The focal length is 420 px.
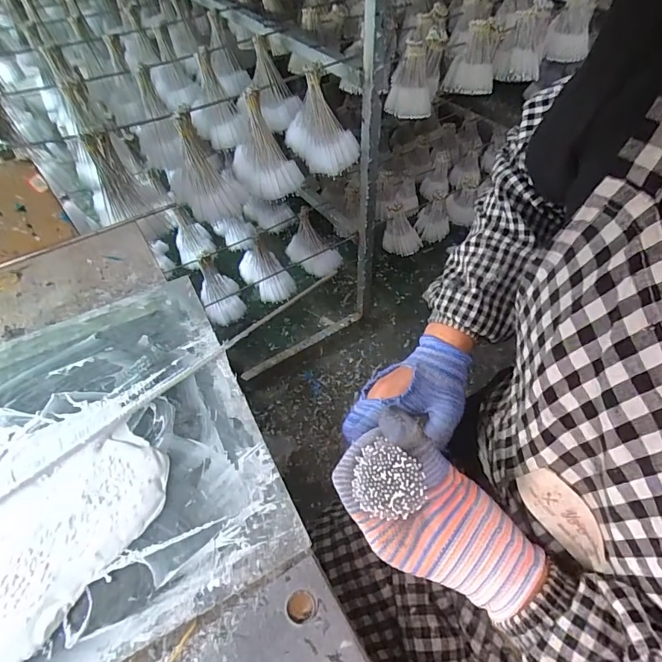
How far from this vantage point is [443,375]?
39.5 cm

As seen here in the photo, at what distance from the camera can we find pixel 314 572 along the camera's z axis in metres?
0.313

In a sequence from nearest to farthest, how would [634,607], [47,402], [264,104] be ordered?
[634,607] → [47,402] → [264,104]

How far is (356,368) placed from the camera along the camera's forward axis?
1.237m

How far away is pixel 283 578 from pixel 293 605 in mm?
19

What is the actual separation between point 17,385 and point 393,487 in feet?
1.304

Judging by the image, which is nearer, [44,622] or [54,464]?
[44,622]

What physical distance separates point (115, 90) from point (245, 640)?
47.28 inches

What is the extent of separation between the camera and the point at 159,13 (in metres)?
1.227

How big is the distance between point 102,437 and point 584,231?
0.403 metres

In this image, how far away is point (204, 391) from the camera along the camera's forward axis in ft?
1.359

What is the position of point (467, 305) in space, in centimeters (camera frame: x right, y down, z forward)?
(13.1, -2.5, 40.4)

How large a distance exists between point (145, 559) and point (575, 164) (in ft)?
1.452

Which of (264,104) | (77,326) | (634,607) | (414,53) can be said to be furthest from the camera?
(264,104)

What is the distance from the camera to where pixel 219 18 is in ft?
3.566

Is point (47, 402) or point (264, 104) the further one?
point (264, 104)

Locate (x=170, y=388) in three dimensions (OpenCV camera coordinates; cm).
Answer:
(-15.9, 5.6, 41.5)

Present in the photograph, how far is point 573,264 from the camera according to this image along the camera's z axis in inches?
8.57

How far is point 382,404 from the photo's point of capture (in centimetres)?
38.7

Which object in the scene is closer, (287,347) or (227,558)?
(227,558)

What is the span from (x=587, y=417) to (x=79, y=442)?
1.298 feet

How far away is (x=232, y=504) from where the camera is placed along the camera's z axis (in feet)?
1.130

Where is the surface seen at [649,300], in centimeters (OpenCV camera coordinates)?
(13.7, -1.3, 18.1)
